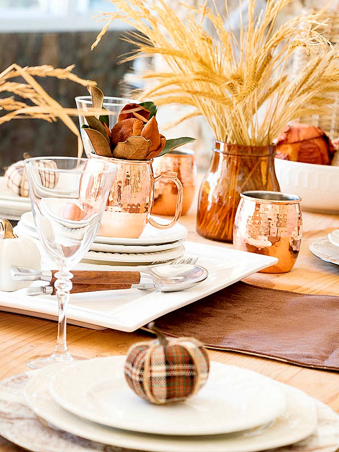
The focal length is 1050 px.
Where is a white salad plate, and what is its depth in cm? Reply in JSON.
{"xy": [186, 417], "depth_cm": 85.7}
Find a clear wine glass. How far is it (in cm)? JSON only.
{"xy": [67, 223], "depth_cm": 99.9}
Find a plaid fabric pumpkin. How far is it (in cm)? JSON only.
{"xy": [167, 369], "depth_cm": 85.8}
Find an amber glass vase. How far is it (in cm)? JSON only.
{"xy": [231, 184], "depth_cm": 156.3}
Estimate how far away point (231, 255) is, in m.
1.410
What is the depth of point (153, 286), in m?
1.214
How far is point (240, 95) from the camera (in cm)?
143.8
